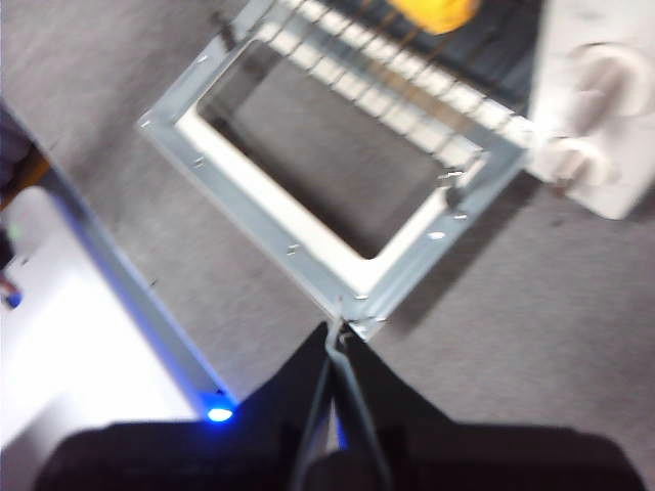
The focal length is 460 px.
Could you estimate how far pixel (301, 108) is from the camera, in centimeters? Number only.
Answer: 42.2
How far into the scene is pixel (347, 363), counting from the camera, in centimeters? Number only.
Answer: 10.1
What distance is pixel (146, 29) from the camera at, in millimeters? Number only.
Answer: 518
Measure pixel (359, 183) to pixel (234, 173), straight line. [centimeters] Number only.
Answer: 10.2
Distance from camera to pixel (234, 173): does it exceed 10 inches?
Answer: Yes.
